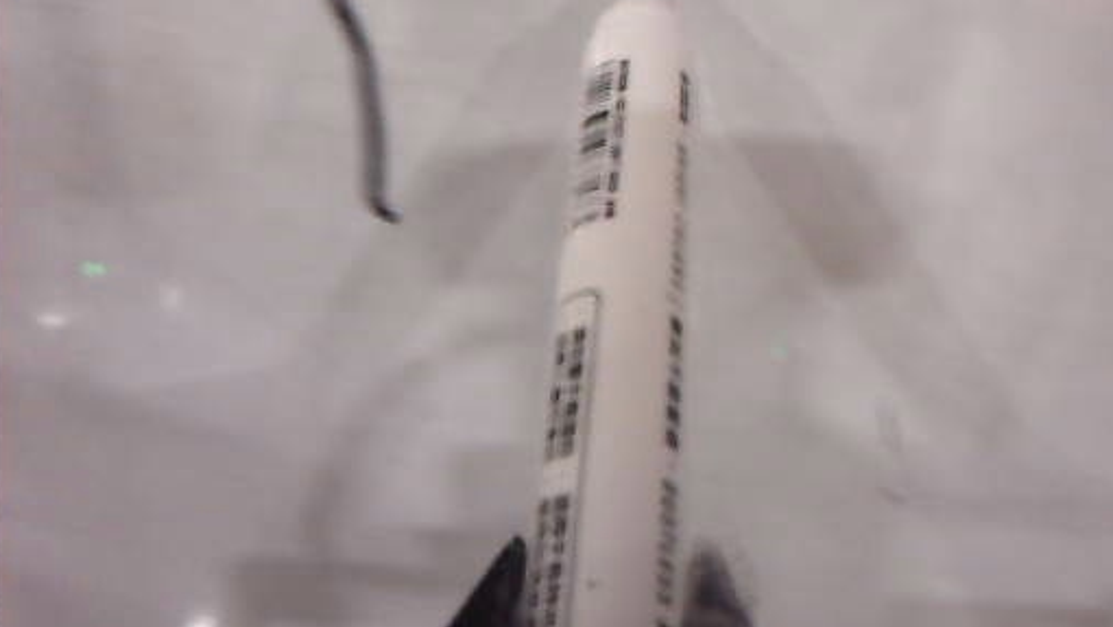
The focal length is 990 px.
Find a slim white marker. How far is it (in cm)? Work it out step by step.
Position in the image: (614, 322)
Endpoints: (555, 326), (681, 329)
Span in pixels = √((681 − 555)² + (329 − 326)²) = 126 px
Physical span ≈ 1.4 cm
Depth = focal length × physical span ÷ span in pixels = 990 × 1.4 ÷ 126 = 11.0 cm
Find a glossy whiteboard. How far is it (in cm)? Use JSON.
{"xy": [1033, 103], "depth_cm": 15.4}
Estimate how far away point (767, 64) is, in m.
0.15
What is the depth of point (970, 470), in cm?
18.5
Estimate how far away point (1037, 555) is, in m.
0.19
